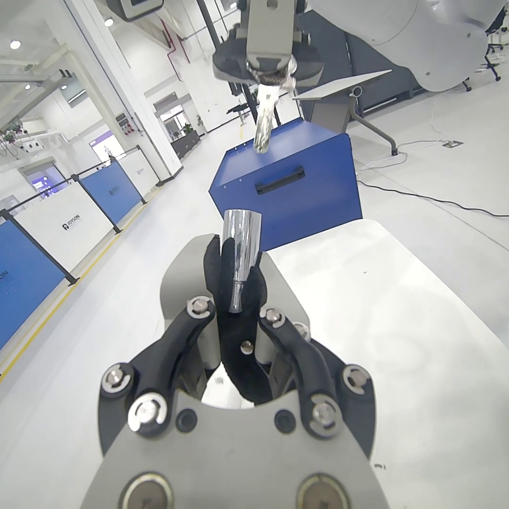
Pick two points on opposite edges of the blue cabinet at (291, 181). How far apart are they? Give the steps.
Physical span ≈ 40.4 cm
Endpoints: (216, 207), (352, 160)
Apparent span = √((352 - 216)² + (207 - 160)²) = 144 px
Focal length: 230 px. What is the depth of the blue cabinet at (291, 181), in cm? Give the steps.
Distance from the camera = focal length × physical span / apparent span = 230 × 40.4 / 144 = 64.5 cm
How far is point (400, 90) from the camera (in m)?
3.289
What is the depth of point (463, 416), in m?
0.244
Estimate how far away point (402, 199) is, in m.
1.615
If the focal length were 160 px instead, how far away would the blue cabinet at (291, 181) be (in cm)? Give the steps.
Distance from the camera = focal length × physical span / apparent span = 160 × 40.4 / 144 = 44.9 cm
